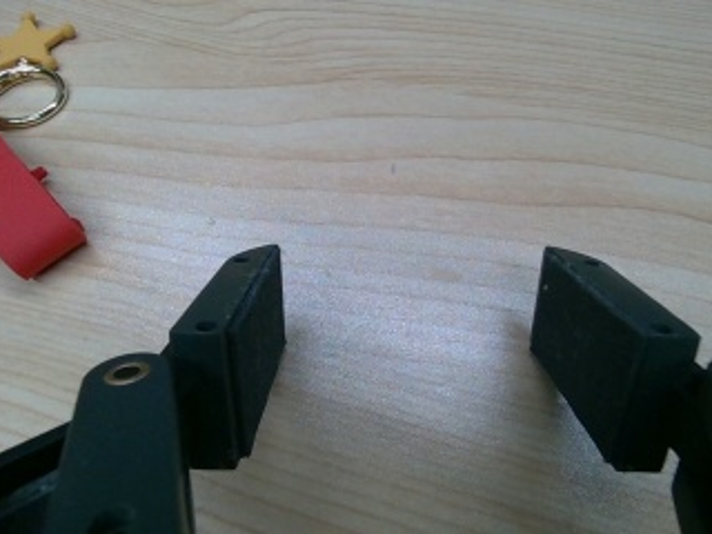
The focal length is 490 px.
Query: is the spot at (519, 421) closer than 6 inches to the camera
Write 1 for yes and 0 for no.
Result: 1
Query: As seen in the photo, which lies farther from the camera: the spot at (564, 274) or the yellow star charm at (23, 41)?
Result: The farther one is the yellow star charm at (23, 41).
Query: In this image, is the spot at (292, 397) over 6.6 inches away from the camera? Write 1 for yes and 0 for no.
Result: 0
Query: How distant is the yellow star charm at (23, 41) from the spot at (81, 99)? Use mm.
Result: They're about 35 millimetres apart.
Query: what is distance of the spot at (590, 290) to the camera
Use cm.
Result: Somewhere near 7.6 centimetres.
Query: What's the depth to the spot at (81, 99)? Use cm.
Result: Approximately 14.7 centimetres.
